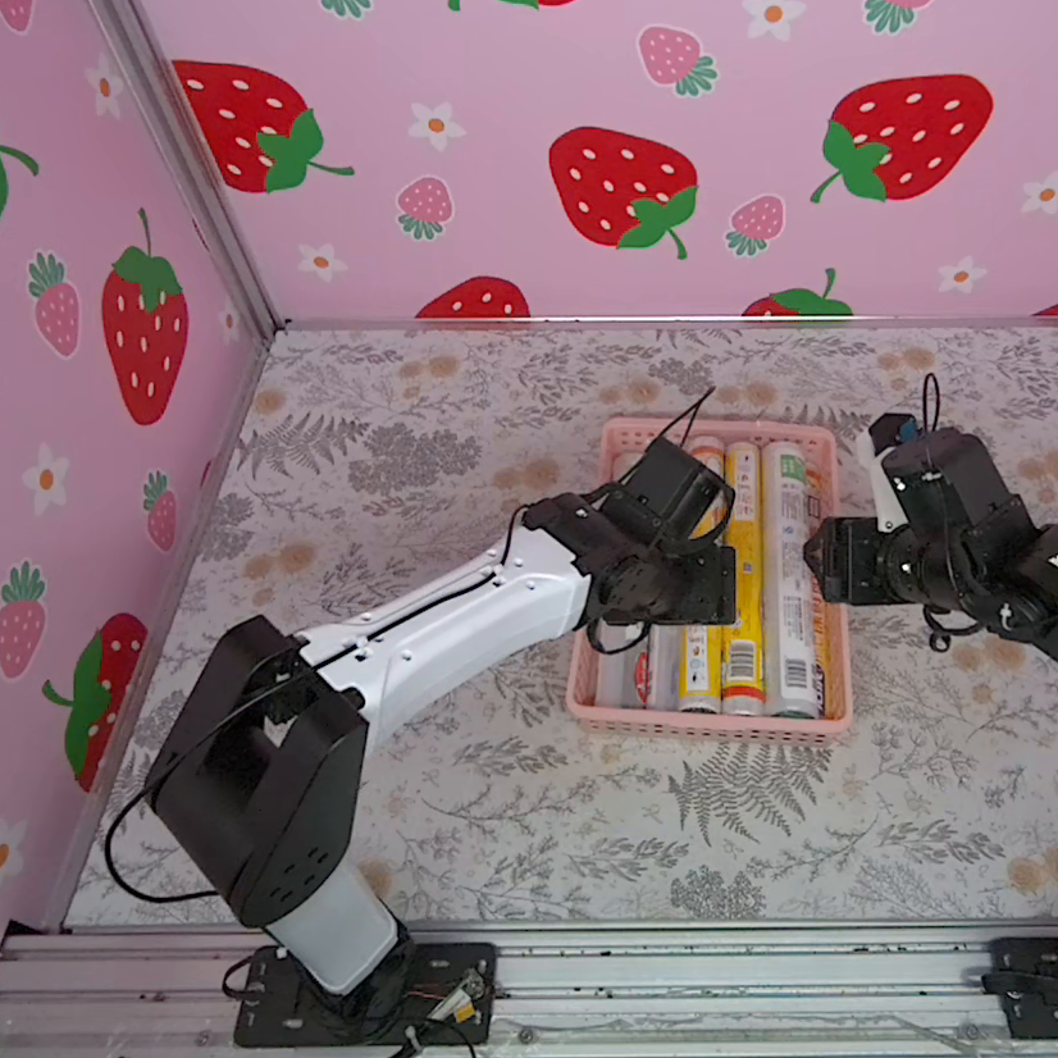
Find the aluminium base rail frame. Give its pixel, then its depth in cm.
(897, 1024), 74.2 cm
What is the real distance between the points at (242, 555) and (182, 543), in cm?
10.1
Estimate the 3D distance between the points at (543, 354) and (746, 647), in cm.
50.3
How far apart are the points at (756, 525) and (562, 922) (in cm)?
40.2
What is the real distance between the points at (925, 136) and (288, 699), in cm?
89.0
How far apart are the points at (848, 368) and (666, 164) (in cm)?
34.8
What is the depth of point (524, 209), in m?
1.146
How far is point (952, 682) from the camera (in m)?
0.928
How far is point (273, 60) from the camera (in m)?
1.004
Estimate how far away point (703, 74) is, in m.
1.012
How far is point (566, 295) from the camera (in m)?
1.235
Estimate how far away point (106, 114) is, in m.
0.935
